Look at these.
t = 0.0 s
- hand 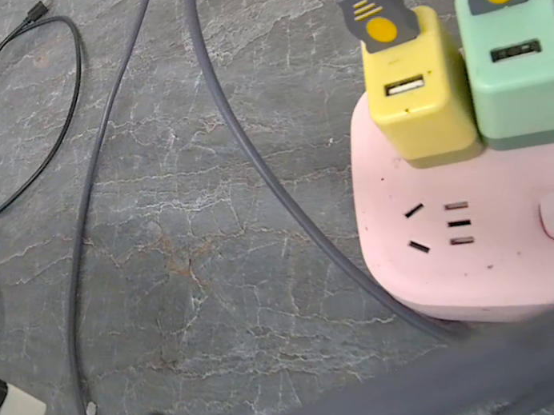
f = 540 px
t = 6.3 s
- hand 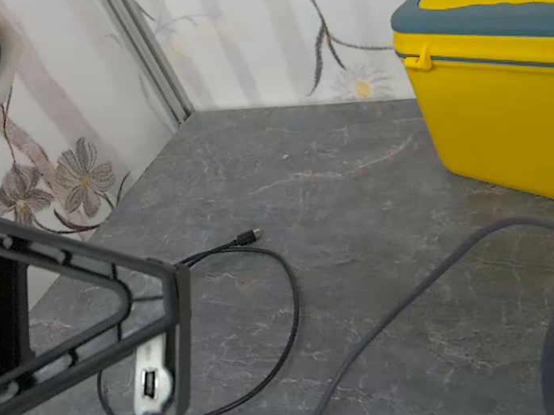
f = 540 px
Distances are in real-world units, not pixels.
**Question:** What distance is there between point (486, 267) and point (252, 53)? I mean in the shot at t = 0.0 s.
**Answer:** 17.9 centimetres

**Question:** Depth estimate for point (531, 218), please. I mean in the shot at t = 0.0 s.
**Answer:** 21.8 centimetres

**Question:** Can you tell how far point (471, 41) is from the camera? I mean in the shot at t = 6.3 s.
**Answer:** 43.6 centimetres

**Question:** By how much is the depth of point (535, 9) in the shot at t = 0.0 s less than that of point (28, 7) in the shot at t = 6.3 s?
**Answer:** 49.0 centimetres

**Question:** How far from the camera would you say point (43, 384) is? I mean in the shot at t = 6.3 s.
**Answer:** 14.3 centimetres

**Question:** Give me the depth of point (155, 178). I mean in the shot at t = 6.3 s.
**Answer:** 77.1 centimetres

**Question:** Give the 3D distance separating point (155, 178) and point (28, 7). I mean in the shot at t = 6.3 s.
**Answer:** 29.4 centimetres

